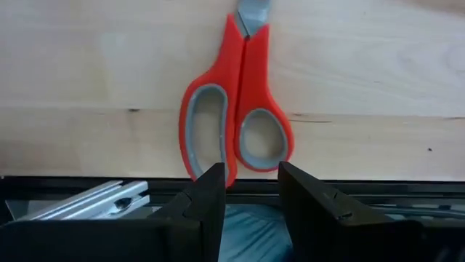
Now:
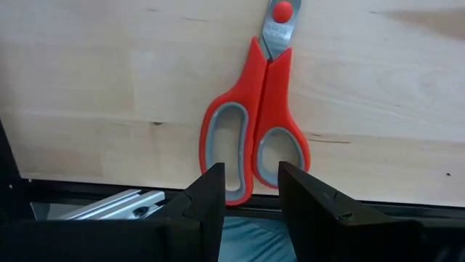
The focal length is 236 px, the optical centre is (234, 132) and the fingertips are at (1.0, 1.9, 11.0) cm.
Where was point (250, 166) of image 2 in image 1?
[233, 151]
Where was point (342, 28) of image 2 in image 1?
[319, 2]
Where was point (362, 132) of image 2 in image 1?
[343, 111]
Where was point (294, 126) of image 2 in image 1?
[276, 107]
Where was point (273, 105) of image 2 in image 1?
[253, 85]
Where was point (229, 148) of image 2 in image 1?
[209, 132]
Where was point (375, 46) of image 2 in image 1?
[353, 21]
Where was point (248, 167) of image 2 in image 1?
[231, 151]
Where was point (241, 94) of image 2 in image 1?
[219, 75]
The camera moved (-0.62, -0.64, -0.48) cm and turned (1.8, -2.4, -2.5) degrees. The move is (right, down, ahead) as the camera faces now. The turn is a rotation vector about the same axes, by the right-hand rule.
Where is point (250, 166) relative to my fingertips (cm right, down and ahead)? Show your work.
Same point in image 1: (233, 151)
Lens distortion: small
Without the rotation = (233, 151) rotated by (-1.8, 2.4, 2.5) degrees = (242, 159)
Shift in x = 242 - 250 = -8 px, too small to triangulate
Depth ~ 16.4 cm
Right of the camera = (x - centre x) * depth / focal length = (250 - 234) * 16.4 / 236 = 1.1 cm
Down from the camera = (y - centre y) * depth / focal length = (166 - 132) * 16.4 / 236 = 2.4 cm
Offset = (right, down, depth) - fingertips = (1.1, 2.4, 16.4) - (1.0, 1.9, 11.0) = (0.1, 0.5, 5.4) cm
Would the fingertips close on that exact spot? no
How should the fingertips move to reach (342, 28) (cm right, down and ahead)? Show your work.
Same point in image 1: (319, 2)
Lens distortion: small
Without the rotation = (319, 2) rotated by (-1.8, 2.4, 2.5) degrees = (334, 13)
Shift in y = 13 - 28 = -15 px
Pixels from centre = 13 - 132 = -119 px
Depth = (focal length * move down - pixels from centre * move ahead) / shift = (236 * (-0.64) - (-119) * (-0.48)) / (-15) = (-151.04 - 57.12) / (-15) = -208.16 / (-15) = 13.9 cm
Right of the camera ~ 6.5 cm
Down from the camera ~ -6.2 cm
Offset = (right, down, depth) - fingertips = (6.5, -6.2, 13.9) - (1.0, 1.9, 11.0) = (5.5, -8.1, 2.9) cm
Would the fingertips close on that exact spot? no
